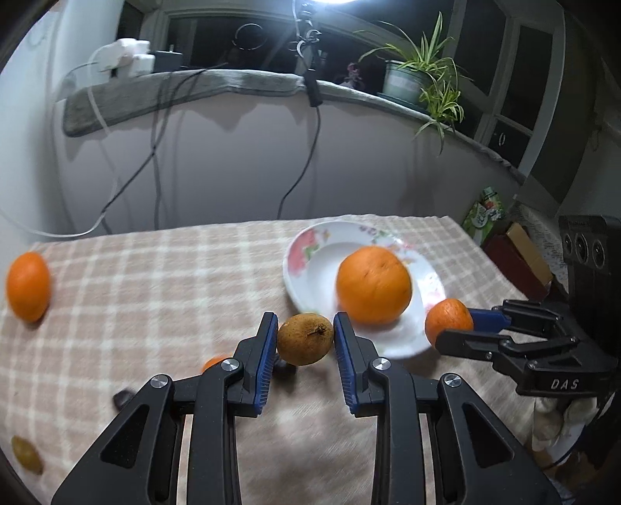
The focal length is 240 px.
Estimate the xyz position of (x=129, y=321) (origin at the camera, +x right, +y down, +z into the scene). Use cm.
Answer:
(-15.9, 5.7, 16.6)

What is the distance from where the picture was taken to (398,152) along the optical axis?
0.480m

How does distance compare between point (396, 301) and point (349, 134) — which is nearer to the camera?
point (396, 301)

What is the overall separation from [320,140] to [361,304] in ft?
1.128

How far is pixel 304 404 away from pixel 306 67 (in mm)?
446

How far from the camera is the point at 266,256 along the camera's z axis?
26.6cm

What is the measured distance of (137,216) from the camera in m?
0.380

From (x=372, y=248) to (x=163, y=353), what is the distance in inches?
8.02

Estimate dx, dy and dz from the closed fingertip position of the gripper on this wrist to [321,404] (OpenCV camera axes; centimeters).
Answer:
(1.2, 7.7, 2.7)

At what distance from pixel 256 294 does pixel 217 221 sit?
11.43 inches

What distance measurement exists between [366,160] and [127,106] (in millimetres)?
474

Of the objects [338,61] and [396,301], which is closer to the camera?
[396,301]

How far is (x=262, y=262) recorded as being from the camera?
25.8cm

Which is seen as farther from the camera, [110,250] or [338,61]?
[338,61]

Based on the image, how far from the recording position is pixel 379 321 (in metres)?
0.192

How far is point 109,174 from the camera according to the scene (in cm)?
29.9

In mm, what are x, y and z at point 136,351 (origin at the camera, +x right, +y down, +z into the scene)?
(-140, 77, 150)

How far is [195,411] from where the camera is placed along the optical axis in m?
0.054

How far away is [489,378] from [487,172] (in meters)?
0.749

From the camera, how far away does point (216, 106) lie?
0.307 metres

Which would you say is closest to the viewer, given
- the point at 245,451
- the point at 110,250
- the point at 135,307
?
the point at 245,451

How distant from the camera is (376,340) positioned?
19.4cm

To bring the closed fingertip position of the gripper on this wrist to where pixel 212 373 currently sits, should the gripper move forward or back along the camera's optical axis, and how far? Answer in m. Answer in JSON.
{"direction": "back", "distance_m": 0.059}

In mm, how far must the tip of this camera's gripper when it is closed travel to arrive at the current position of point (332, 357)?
82

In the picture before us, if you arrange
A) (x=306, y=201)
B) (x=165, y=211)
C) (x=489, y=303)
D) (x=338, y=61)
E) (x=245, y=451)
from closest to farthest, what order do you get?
(x=245, y=451), (x=489, y=303), (x=165, y=211), (x=306, y=201), (x=338, y=61)

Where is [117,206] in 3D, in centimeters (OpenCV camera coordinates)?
(-36.2, -9.9, 34.6)

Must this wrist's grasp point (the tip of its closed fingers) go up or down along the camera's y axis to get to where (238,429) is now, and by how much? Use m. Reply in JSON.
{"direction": "down", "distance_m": 0.085}
